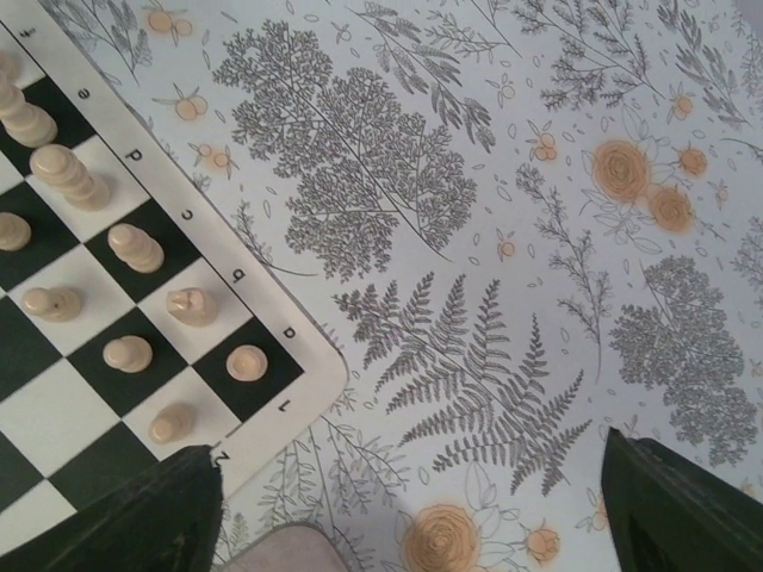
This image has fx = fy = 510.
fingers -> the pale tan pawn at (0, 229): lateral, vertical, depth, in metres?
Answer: left: 0.178, then up: 0.004, then forward: 0.126
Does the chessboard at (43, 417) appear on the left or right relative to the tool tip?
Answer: left
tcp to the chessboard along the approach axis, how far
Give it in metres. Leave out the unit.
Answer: 0.100
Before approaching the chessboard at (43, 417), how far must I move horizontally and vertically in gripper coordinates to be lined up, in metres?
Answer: left: 0.166, then down: 0.074
